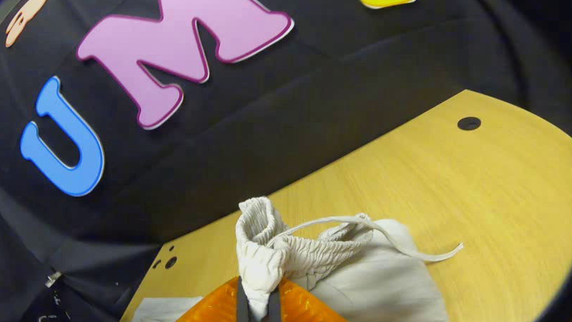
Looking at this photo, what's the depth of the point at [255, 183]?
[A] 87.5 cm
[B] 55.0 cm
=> B
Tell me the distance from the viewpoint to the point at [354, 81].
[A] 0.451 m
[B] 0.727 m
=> A
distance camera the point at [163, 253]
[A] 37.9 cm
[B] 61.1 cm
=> B
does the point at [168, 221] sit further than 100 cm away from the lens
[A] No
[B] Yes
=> A
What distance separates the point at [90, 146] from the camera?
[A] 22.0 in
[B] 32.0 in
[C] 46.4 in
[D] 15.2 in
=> D
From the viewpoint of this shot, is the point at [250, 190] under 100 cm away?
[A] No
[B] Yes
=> B
